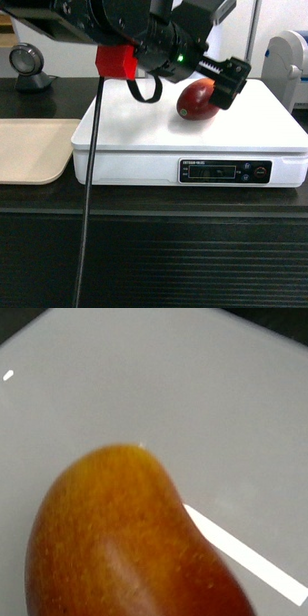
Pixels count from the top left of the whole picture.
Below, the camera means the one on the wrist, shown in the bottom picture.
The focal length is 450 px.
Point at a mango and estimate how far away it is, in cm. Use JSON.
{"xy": [140, 599], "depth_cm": 10.9}
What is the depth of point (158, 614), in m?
0.107
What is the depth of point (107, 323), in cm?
26.3
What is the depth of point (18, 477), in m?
0.213
